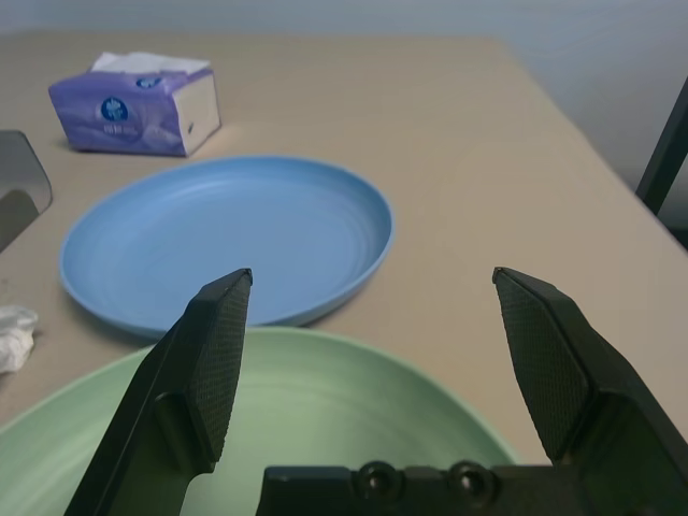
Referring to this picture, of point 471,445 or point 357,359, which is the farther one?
point 357,359

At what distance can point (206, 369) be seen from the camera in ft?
0.291

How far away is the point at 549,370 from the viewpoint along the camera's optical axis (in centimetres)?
9.3

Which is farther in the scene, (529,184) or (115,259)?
(529,184)

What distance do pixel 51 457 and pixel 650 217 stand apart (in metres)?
0.392

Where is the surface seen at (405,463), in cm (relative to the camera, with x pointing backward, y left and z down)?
(-16.1, -2.6, 7.9)

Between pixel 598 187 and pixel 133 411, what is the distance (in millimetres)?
385

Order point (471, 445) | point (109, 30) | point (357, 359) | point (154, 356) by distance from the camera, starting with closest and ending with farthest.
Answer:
point (154, 356)
point (471, 445)
point (357, 359)
point (109, 30)

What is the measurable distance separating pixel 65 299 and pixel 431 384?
208mm

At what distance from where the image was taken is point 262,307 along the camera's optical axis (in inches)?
8.88

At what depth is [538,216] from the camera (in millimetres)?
313

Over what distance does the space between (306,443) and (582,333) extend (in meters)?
0.117

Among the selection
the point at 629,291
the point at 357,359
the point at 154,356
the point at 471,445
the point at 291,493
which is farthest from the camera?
the point at 629,291

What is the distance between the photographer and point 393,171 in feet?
1.242

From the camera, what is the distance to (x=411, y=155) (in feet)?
1.341

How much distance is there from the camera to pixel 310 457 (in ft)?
0.535

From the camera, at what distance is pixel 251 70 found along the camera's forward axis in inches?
26.62

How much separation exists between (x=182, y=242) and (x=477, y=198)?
22.5 centimetres

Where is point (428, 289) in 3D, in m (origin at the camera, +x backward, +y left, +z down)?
(-0.245, -0.053, 0.018)

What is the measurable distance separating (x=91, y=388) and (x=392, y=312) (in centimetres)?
14.6

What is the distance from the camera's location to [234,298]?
11.2cm

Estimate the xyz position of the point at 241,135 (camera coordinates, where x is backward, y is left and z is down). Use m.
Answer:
(-0.452, 0.102, -0.130)
